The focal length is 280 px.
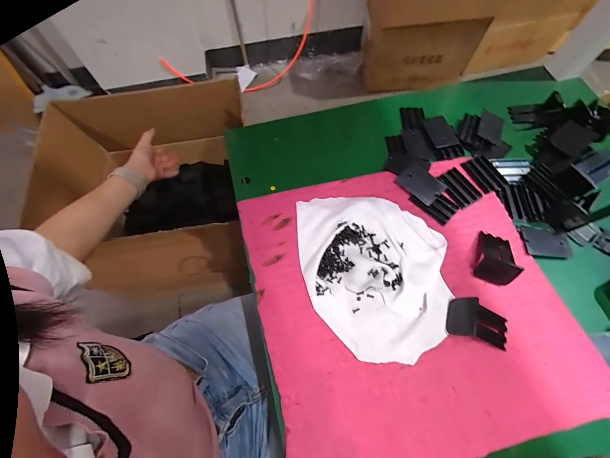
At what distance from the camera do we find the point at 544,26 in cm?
122.8

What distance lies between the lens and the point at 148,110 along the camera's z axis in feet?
2.73

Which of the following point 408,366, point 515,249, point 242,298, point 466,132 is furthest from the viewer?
point 242,298

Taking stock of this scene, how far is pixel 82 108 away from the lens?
0.83m

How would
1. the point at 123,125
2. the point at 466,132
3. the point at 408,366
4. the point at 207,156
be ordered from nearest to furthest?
the point at 408,366, the point at 466,132, the point at 123,125, the point at 207,156

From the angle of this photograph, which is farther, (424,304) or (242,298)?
(242,298)

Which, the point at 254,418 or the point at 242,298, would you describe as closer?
the point at 254,418

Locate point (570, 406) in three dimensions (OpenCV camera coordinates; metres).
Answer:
(0.253, 0.169, 0.263)

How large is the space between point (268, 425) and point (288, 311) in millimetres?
242

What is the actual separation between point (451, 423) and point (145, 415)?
0.921ft

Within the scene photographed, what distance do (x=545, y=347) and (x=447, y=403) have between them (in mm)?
120

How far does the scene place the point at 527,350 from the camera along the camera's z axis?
0.936 feet

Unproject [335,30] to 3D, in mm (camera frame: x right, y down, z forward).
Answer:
(151, -967, 1349)

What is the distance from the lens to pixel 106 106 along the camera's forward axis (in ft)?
2.68

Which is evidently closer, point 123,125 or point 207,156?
point 123,125

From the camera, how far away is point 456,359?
0.931 ft

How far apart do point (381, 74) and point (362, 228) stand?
1.36 m

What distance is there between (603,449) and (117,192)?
2.323ft

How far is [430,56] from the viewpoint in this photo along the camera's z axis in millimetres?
1296

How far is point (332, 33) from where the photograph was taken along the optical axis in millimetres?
1351

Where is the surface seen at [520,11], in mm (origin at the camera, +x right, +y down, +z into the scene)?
(896, -903, 1150)

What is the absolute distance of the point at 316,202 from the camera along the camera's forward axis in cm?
35.8

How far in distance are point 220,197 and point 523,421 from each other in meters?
1.00
